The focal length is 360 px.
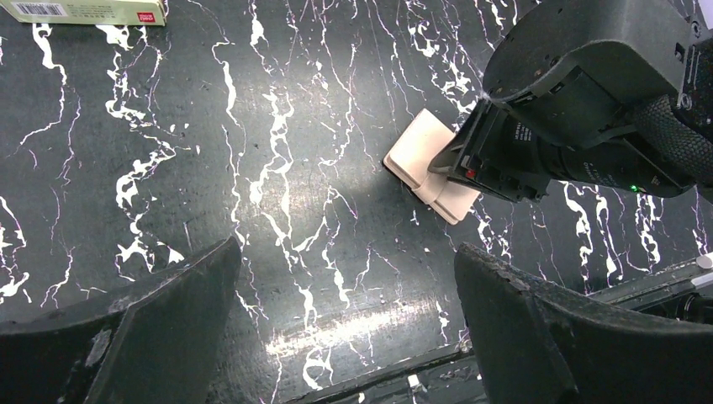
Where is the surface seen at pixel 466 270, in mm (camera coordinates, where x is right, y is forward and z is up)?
(44, 136, -24)

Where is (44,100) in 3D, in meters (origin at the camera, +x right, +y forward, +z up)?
(-0.252, 0.295, 0.086)

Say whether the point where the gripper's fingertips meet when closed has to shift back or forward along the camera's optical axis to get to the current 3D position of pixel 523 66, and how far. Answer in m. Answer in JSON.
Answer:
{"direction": "forward", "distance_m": 0.019}

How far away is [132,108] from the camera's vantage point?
31.3 centimetres

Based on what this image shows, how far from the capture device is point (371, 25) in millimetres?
397

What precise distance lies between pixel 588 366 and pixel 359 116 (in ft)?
1.09

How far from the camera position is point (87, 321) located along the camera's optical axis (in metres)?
0.07

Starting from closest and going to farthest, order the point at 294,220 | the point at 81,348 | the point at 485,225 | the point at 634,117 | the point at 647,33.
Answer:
the point at 81,348 → the point at 647,33 → the point at 634,117 → the point at 294,220 → the point at 485,225

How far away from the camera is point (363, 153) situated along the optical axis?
1.213 feet

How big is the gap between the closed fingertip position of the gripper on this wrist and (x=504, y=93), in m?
0.11

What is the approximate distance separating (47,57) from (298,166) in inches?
8.95

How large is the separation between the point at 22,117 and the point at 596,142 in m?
0.40

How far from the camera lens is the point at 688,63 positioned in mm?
154

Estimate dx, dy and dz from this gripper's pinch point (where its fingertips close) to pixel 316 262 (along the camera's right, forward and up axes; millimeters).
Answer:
(-29, 189, -35)

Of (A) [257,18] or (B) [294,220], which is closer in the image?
(B) [294,220]

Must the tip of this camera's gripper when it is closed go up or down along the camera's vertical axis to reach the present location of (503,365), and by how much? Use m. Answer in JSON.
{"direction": "down", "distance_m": 0.028}

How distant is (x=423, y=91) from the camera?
403mm

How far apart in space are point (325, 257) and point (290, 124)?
13.2 cm

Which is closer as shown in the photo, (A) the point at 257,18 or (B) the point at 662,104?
(B) the point at 662,104

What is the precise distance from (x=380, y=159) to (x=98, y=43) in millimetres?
275

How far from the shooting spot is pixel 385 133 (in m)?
0.38

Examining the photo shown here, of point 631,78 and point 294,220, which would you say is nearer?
point 631,78

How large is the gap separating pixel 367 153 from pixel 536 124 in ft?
0.67

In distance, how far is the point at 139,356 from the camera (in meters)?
0.08

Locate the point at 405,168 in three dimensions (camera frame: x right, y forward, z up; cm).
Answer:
(5.5, 36.1, 3.6)

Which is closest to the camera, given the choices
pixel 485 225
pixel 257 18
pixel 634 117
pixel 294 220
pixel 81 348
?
pixel 81 348

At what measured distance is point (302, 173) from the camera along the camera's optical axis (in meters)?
0.35
